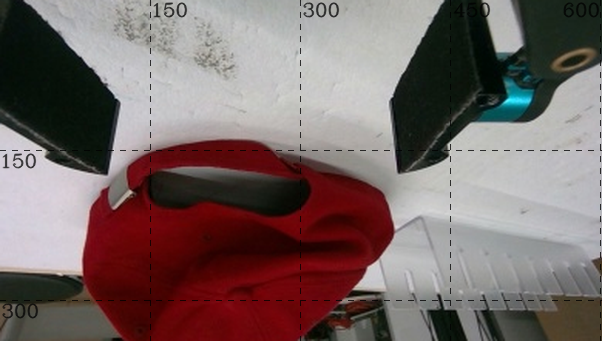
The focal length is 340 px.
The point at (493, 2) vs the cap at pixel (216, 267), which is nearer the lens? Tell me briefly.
Looks like the point at (493, 2).
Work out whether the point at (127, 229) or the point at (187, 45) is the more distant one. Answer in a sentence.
The point at (127, 229), it's more distant.
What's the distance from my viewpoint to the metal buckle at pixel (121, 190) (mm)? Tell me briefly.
191 millimetres.
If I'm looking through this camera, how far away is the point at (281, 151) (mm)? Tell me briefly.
206 millimetres from the camera.
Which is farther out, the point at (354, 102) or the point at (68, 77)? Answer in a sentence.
It's the point at (354, 102).
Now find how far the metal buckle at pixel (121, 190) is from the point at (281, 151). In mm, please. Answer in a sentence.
I'd say 96 millimetres.
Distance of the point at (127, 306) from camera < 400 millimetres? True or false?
true
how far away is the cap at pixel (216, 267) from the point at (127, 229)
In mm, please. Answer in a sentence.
They're about 58 millimetres apart.
